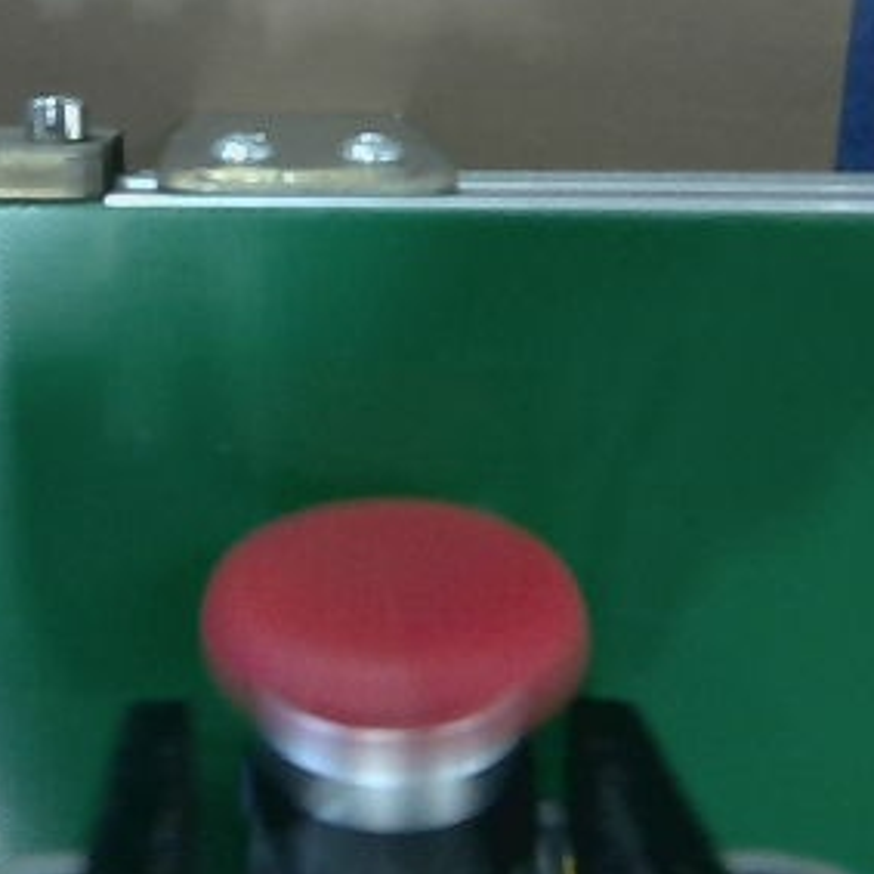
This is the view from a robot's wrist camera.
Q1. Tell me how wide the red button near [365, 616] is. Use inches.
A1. 1.5 in.

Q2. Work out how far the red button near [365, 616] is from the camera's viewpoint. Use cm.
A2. 14.2 cm.

